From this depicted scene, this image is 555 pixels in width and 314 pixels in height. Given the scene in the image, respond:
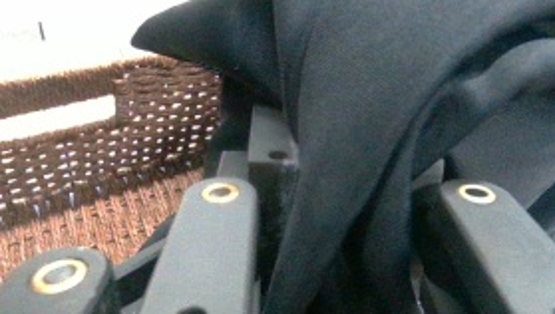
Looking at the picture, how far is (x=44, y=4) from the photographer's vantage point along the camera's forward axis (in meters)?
1.604

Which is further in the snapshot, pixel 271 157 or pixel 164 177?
pixel 164 177

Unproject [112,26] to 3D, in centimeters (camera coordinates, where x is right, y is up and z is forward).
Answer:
(-63.9, 50.5, 170.6)

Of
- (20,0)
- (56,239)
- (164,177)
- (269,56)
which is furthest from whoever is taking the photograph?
(20,0)

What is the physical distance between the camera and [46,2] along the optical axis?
1606 mm

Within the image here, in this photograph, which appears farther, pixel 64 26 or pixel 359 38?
pixel 64 26

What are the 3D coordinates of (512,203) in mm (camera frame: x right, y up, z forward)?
(43, -8, 76)

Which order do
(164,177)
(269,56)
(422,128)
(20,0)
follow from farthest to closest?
(20,0), (164,177), (269,56), (422,128)

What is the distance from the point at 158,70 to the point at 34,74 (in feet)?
0.260

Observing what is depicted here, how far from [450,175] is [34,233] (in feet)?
1.044

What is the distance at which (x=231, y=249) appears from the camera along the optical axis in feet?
0.220

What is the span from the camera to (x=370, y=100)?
8.0 cm

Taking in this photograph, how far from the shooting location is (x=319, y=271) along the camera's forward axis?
81mm

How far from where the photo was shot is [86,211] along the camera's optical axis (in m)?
0.342

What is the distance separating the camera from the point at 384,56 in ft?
0.268

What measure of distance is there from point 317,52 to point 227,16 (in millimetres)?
34

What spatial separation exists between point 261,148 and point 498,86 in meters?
0.050

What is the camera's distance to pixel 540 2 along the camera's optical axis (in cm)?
8.1

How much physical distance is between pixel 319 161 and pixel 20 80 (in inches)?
10.09

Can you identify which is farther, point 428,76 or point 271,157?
point 271,157

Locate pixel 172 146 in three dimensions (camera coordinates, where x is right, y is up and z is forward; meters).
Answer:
(-0.092, 0.009, 0.382)

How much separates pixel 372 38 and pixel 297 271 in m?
0.047

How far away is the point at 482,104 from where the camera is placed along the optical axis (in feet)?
0.265
